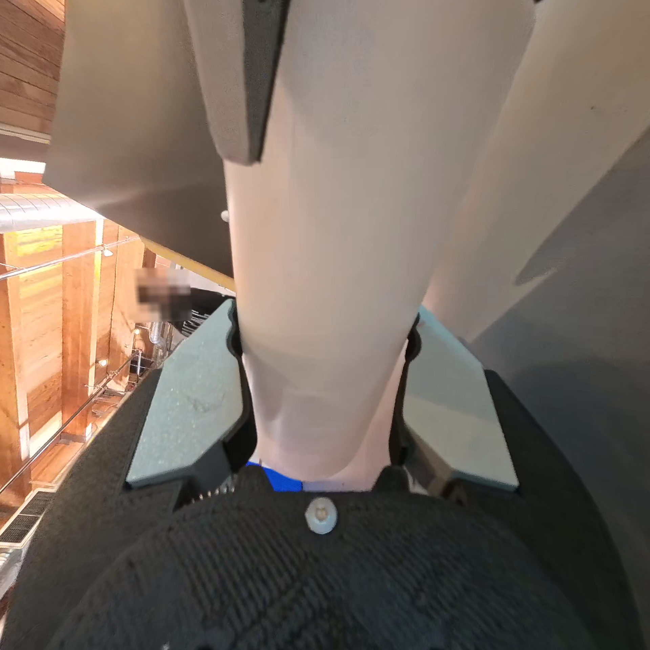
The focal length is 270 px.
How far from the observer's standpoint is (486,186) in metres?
0.165

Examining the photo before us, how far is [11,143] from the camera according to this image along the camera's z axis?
186.7cm

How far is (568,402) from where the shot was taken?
3.64 inches

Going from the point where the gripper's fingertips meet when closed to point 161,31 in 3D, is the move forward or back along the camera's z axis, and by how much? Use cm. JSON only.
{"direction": "forward", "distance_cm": 12.7}

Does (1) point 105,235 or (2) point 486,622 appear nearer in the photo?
(2) point 486,622

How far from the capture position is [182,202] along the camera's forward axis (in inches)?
11.45

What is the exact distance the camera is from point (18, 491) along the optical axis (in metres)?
3.676

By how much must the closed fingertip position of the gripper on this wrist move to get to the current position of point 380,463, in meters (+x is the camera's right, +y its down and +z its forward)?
(0.038, 0.108, 0.032)

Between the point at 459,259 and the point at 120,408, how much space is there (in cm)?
17.9

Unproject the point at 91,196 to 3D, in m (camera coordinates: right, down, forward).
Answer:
(-0.305, -0.167, 0.355)

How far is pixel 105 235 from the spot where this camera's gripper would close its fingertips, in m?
5.612

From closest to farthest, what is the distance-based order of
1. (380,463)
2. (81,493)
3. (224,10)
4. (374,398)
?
(224,10) < (81,493) < (374,398) < (380,463)

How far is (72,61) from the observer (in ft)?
1.180

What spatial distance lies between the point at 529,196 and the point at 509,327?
2.62 inches

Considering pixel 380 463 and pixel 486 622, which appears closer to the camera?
pixel 486 622

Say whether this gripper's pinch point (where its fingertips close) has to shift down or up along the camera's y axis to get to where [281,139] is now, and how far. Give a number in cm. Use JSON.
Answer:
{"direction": "up", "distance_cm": 2.1}

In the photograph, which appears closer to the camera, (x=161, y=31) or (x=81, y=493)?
(x=81, y=493)

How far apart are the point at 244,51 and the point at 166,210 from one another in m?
0.324

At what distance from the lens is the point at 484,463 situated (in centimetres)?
6.2

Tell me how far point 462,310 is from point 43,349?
17.638 ft

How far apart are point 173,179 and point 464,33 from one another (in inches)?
12.98

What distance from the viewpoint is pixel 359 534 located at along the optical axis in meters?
0.047

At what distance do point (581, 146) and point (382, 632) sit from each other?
0.565 ft

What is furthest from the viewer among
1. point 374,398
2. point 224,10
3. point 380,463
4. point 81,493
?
point 380,463

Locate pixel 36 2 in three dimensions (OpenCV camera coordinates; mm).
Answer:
(-2563, -2867, 2425)

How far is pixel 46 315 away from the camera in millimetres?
3619

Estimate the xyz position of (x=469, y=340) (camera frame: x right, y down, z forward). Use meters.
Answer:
(0.075, 0.008, 0.142)
